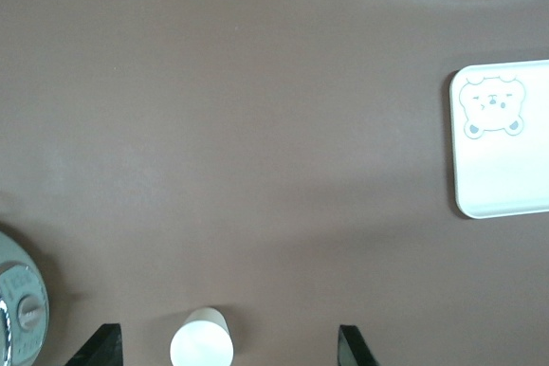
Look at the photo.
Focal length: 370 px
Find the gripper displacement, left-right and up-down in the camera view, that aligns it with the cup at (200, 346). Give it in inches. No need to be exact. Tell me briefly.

2 inches left and 5 inches down.

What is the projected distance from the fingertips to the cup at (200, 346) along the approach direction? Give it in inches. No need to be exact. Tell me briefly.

10 inches in the pointing direction.

